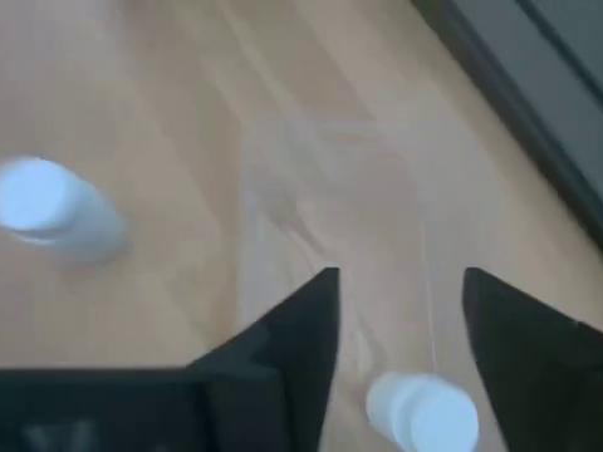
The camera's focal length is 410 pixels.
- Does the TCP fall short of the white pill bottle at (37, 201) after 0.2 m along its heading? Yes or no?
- no
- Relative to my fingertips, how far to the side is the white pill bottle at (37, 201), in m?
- left by 0.157 m
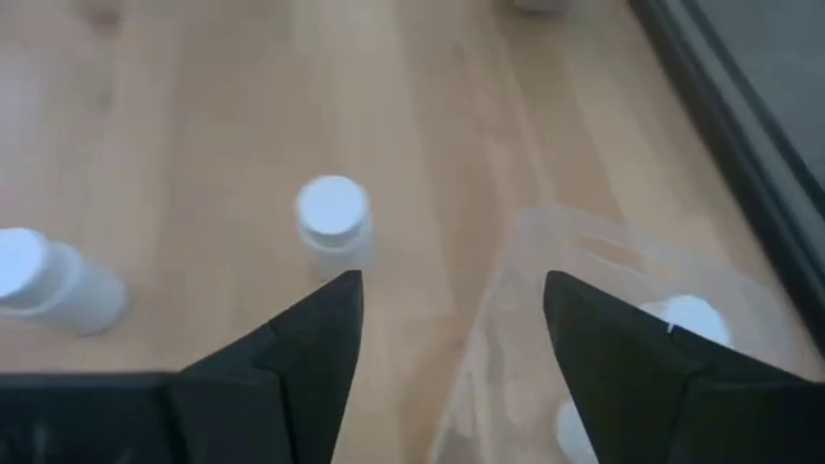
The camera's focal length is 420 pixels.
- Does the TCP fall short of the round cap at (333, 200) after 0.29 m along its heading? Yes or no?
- no
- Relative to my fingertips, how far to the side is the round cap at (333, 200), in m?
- left by 0.052 m
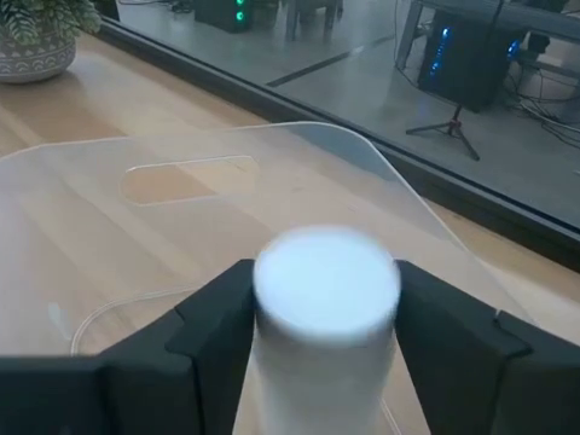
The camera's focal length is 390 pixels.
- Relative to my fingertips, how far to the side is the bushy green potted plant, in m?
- left by 0.221 m
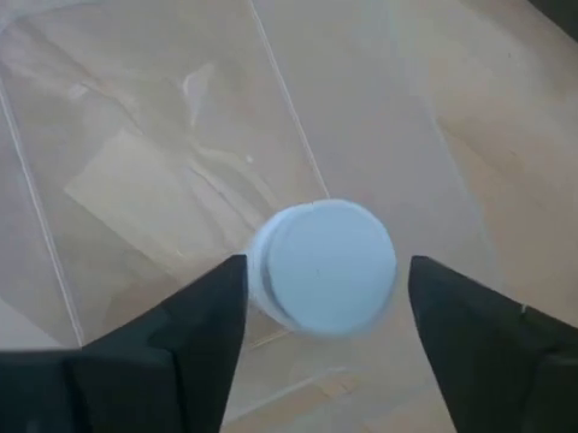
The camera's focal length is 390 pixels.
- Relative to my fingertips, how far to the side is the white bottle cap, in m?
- left by 0.003 m
